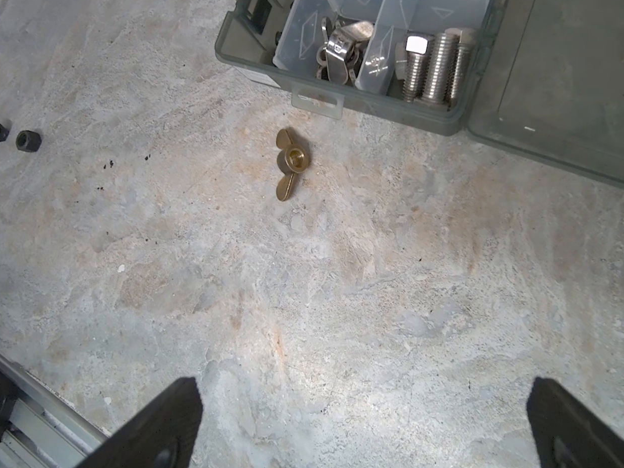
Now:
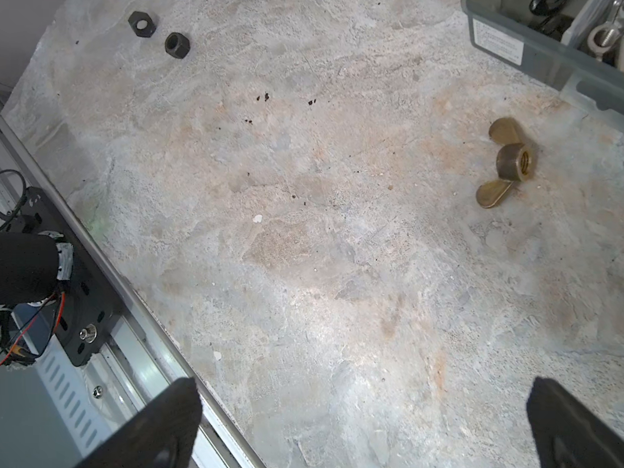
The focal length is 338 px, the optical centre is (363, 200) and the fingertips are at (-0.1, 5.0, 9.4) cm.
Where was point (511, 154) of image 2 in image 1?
[283, 156]
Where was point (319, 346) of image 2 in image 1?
[187, 358]
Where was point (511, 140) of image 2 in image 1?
[286, 145]
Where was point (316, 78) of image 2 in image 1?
[147, 137]
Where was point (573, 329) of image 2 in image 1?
[359, 271]
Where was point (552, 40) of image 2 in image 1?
[273, 67]
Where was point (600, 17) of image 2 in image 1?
[319, 40]
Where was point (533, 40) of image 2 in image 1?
[267, 70]
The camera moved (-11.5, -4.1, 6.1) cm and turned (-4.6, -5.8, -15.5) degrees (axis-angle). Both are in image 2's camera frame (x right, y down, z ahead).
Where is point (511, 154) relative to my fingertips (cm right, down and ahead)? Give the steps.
In image 1: (283, 156)
Lens distortion: small
Without the rotation = (283, 156) rotated by (4.6, 5.8, 15.5) degrees = (335, 114)
Parallax in x = 335 − 511 = -176 px
Pixels from centre = 335 − 363 = -28 px
Depth = (focal length × move right − pixels from centre × move ahead) ÷ parallax = (338 × (-11.5) − (-28) × 6.1) ÷ (-176) = (-3887 − (-170.8)) ÷ (-176) = -3716.2 ÷ (-176) = 21.1 cm
Right of the camera ≈ 9.3 cm
Down from the camera ≈ -2.7 cm
From the fingertips = (right, down, depth) − fingertips = (9.3, -2.7, 21.1) − (-0.1, 5.0, 9.4) = (9.4, -7.7, 11.7) cm
Between the fingers? no
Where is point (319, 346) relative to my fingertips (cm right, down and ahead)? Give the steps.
In image 1: (187, 358)
Lens distortion: small
Without the rotation = (187, 358) rotated by (4.6, 5.8, 15.5) degrees = (203, 276)
Parallax in x = 203 − 319 = -116 px
Pixels from centre = 203 − 363 = -160 px
Depth = (focal length × move right − pixels from centre × move ahead) ÷ parallax = (338 × (-11.5) − (-160) × 6.1) ÷ (-116) = (-3887 − (-976)) ÷ (-116) = -2911 ÷ (-116) = 25.1 cm
Right of the camera ≈ -3.2 cm
Down from the camera ≈ 10.0 cm
From the fingertips = (right, down, depth) − fingertips = (-3.2, 10.0, 25.1) − (-0.1, 5.0, 9.4) = (-3.1, 5.0, 15.7) cm
Between the fingers? no
